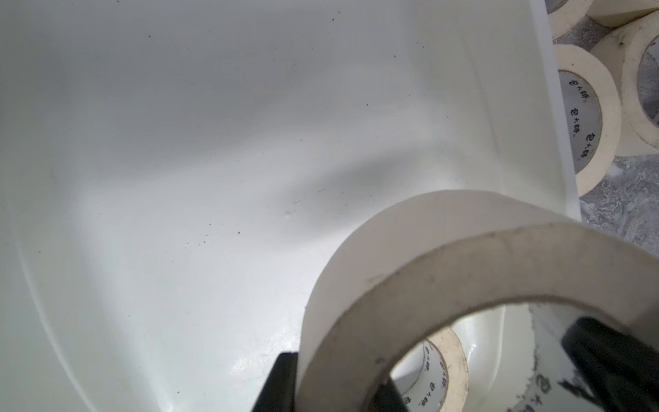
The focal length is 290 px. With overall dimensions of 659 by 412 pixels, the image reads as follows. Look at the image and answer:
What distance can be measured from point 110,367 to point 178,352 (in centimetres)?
4.3

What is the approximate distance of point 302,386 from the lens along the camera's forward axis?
0.207 ft

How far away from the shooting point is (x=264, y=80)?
22.3cm

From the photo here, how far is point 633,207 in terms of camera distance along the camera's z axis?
0.277 m

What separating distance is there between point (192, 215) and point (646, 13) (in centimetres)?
39.4

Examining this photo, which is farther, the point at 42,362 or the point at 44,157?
the point at 44,157

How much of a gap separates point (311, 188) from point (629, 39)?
0.905 ft

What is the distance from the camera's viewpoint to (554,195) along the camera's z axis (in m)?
0.172

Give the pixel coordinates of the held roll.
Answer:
(503, 256)

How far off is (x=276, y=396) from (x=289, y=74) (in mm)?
208

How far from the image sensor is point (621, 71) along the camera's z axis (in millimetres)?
225

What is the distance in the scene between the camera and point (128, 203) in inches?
8.47

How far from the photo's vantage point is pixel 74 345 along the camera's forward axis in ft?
0.612

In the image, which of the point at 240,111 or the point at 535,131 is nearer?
the point at 535,131

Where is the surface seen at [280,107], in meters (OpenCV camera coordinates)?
(-0.038, -0.072, 0.226)

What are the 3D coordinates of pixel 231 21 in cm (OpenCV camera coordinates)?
(-7.3, -12.9, 21.6)

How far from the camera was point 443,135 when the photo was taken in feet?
0.803
